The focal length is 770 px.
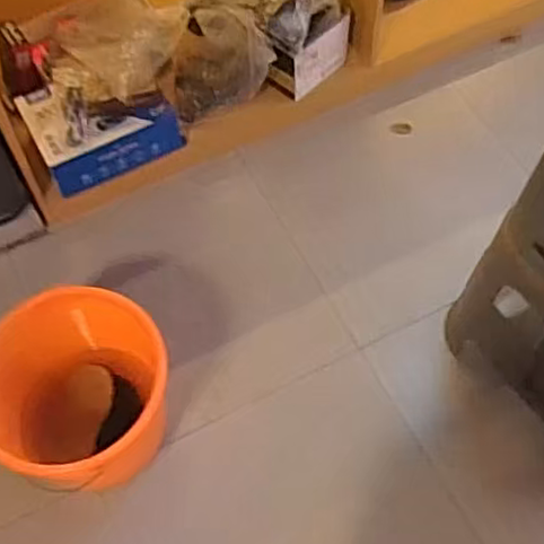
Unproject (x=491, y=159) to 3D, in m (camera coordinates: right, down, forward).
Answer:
(0.541, -0.277, 1.875)

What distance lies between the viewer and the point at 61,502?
1.471m

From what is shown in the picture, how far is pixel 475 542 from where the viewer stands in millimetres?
1407

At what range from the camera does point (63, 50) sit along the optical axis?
5.274 feet

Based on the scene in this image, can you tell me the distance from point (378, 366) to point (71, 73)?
2.845 ft

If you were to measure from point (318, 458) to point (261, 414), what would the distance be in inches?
5.75

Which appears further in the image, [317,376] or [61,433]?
[317,376]

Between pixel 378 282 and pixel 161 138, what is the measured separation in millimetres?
569

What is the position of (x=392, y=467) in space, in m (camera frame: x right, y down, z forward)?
(0.236, 0.384, 1.505)

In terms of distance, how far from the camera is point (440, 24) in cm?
200.7

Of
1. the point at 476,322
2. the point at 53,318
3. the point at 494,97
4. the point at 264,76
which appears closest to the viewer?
the point at 53,318

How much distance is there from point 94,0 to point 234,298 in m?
0.762

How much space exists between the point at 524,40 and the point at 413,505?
1.269 m

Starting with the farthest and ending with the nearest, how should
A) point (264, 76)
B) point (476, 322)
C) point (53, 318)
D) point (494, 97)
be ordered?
1. point (494, 97)
2. point (264, 76)
3. point (476, 322)
4. point (53, 318)

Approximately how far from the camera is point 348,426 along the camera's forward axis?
1.546 metres

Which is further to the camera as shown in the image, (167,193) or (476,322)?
(167,193)

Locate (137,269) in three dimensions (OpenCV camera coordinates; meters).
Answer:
(-0.295, -0.006, 1.678)

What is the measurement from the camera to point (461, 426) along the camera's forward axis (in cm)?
147.7

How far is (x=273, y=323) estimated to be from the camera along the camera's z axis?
161.7cm

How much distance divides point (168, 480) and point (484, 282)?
2.375 ft

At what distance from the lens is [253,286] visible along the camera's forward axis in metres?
1.634

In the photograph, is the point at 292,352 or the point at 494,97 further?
the point at 494,97

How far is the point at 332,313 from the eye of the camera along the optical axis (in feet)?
5.315
